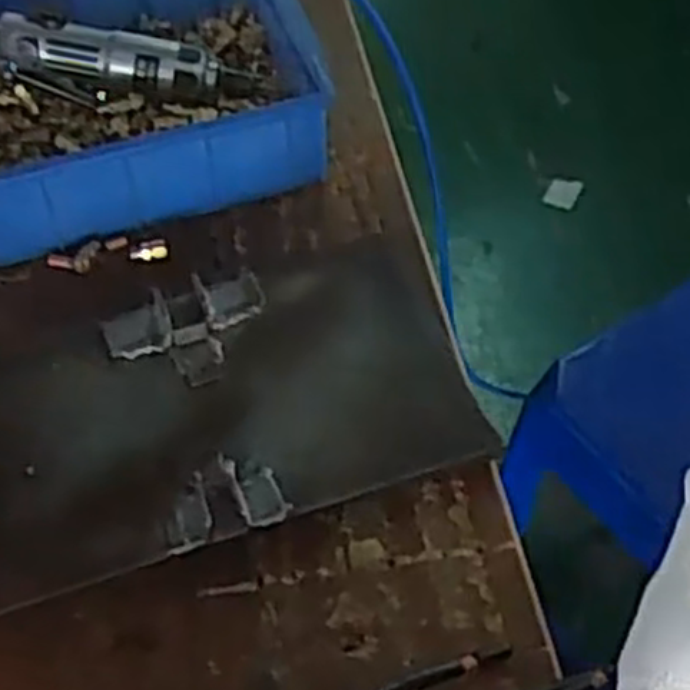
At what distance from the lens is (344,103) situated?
0.824m

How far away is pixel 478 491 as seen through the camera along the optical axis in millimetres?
637

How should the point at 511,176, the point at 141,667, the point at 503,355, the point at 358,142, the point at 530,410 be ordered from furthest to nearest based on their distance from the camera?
the point at 511,176, the point at 503,355, the point at 530,410, the point at 358,142, the point at 141,667

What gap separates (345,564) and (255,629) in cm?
6.1

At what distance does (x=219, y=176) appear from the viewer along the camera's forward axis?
73.1 centimetres

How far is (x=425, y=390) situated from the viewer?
661 mm

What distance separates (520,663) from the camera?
56.8cm

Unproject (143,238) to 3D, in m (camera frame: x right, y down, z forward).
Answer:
(-0.134, -0.071, 0.742)

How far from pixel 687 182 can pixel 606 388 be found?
897 mm

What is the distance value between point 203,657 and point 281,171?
1.081 ft

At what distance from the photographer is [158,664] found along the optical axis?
574mm

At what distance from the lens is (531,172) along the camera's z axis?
182.4cm

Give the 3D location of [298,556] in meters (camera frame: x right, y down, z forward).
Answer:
(-0.026, 0.116, 0.615)

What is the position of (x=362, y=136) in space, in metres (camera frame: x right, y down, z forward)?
(0.013, -0.153, 0.818)

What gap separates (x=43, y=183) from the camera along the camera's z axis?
68.7cm

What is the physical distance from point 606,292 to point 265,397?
1.164 meters

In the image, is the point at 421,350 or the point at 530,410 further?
the point at 530,410

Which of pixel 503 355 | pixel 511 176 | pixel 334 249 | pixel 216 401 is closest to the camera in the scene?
pixel 216 401

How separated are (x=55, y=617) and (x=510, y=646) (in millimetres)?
237

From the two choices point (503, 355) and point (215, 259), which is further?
point (503, 355)

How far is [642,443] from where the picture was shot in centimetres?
101.1

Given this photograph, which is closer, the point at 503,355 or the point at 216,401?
the point at 216,401

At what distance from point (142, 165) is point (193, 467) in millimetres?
198
